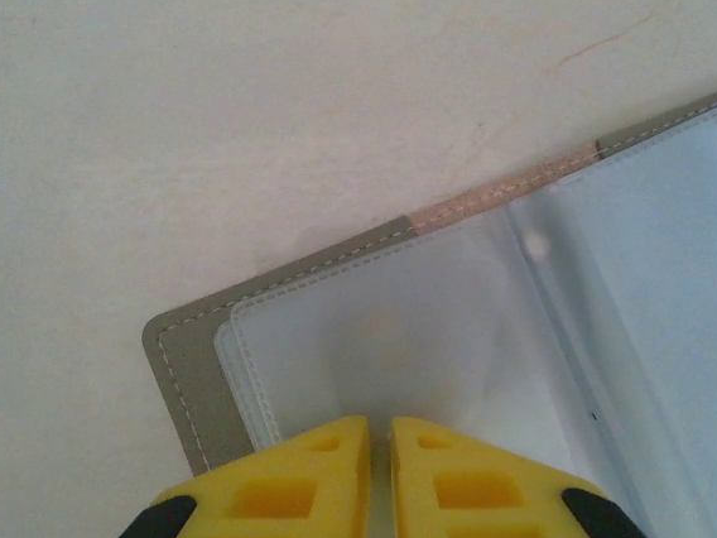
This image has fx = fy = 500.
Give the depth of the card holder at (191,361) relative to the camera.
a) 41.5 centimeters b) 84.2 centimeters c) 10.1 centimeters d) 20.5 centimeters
c
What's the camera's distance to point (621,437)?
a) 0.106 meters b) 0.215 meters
a
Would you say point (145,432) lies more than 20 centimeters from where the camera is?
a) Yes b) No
b
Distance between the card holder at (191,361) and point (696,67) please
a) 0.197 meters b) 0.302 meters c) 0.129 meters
c
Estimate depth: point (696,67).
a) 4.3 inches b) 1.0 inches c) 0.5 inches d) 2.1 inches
a
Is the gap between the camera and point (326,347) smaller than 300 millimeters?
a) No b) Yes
b
